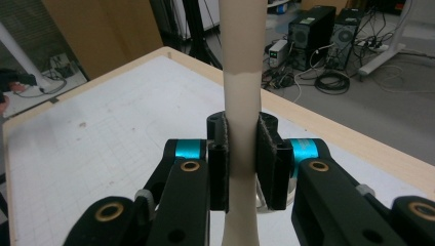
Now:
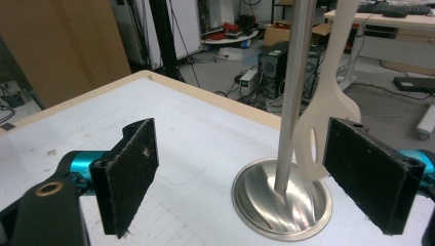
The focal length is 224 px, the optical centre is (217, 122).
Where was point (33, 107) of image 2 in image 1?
[80, 77]
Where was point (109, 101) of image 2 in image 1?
[130, 79]
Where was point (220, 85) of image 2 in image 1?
hidden
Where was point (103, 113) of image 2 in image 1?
[124, 90]
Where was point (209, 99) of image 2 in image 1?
[217, 79]
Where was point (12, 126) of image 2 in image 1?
[57, 100]
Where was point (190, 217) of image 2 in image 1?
hidden
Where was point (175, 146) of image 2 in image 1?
[179, 123]
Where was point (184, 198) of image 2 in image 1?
hidden
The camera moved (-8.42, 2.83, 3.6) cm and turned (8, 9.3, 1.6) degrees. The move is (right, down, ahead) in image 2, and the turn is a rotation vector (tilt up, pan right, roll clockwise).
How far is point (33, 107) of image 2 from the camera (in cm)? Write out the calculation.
In image 1: (80, 77)
Lens distortion: small
Without the rotation = (80, 77) rotated by (-8, -9.3, -1.6) degrees = (26, 110)
Shift in x = 26 - 33 = -7 px, too small to triangulate
Depth ≈ 185.3 cm
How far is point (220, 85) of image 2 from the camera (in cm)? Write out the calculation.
In image 1: hidden, so can't triangulate
Depth ≈ 209.4 cm
